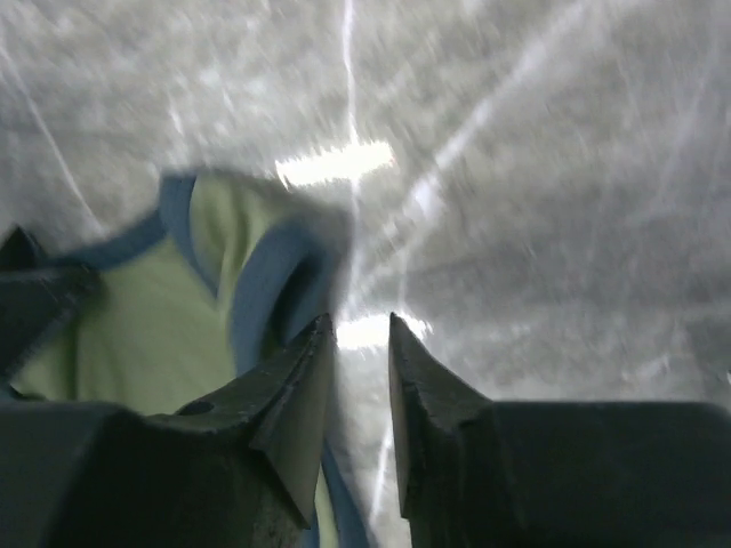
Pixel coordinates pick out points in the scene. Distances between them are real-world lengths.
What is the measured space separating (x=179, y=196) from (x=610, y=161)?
0.163m

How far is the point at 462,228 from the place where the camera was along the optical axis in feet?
0.547

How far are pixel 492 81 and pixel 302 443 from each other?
127 millimetres

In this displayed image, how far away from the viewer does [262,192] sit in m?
0.182

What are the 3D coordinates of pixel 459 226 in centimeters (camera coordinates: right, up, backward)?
(3.2, 1.7, -16.7)

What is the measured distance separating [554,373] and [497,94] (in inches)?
4.17

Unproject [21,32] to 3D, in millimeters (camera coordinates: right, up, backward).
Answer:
(-149, 101, -188)

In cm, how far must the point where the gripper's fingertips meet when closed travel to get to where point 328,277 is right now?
4.1

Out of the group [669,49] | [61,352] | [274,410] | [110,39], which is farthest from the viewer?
[61,352]

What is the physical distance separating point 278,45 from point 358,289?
9.7 centimetres

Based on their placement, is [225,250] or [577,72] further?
[225,250]

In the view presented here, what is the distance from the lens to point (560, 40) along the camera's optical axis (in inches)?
5.62

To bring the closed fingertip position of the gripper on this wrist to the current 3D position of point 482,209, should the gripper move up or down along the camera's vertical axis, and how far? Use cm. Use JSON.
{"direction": "up", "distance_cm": 4.1}

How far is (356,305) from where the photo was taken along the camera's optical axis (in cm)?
18.5

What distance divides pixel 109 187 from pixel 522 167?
17.5 centimetres

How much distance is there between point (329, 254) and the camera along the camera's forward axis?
182mm

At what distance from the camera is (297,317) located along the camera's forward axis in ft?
0.611

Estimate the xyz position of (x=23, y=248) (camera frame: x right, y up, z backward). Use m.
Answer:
(-0.172, 0.012, -0.218)

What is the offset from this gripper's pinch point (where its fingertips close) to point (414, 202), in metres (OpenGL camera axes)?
(0.020, 0.044, -0.019)

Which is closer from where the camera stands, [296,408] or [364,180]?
[296,408]

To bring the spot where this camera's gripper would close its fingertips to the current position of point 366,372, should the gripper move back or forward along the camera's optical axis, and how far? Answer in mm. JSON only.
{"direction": "forward", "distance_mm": 44}

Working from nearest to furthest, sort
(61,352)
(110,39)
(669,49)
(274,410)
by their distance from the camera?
1. (274,410)
2. (669,49)
3. (110,39)
4. (61,352)

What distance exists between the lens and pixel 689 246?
0.150 metres

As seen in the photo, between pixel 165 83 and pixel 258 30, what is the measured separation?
0.046 meters

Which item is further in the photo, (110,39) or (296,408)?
(110,39)

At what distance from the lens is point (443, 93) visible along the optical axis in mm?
155

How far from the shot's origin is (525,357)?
0.572ft
